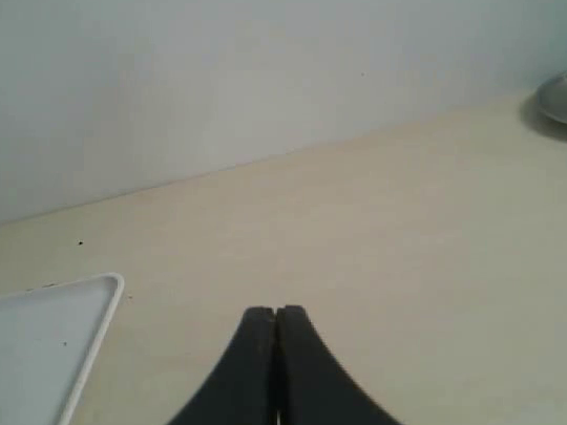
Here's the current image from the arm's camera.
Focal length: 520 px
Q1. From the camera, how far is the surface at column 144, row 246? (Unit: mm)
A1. 565 millimeters.

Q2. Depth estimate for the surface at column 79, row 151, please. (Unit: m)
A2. 0.651 meters, roughly.

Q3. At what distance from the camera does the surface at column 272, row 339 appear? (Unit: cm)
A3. It's 9.9 centimeters away.

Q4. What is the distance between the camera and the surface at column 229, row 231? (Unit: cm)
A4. Estimated at 54.9 centimeters.

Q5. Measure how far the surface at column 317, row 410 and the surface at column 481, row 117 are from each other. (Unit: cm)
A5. Around 62.8 centimeters.

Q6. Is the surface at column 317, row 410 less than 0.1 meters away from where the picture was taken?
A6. yes

